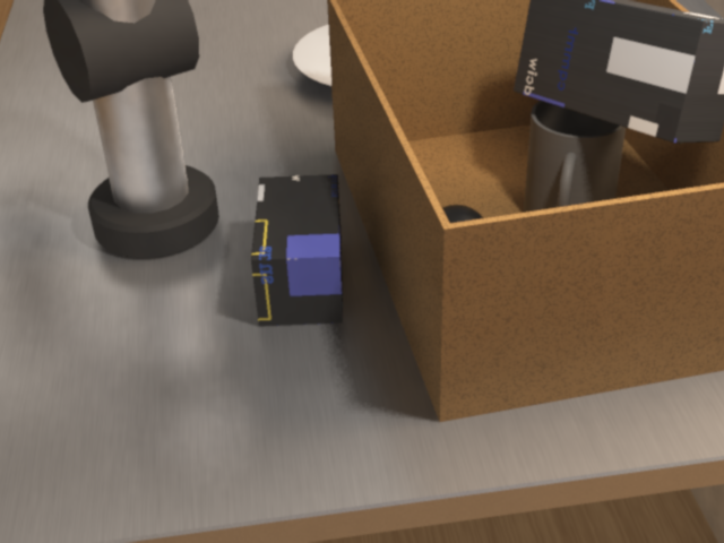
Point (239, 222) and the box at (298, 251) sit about 17.3 cm from each other.
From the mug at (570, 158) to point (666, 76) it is 11.8 cm.
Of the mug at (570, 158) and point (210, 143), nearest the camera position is the mug at (570, 158).
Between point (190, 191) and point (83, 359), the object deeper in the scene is point (190, 191).
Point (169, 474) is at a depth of 69.0 cm.
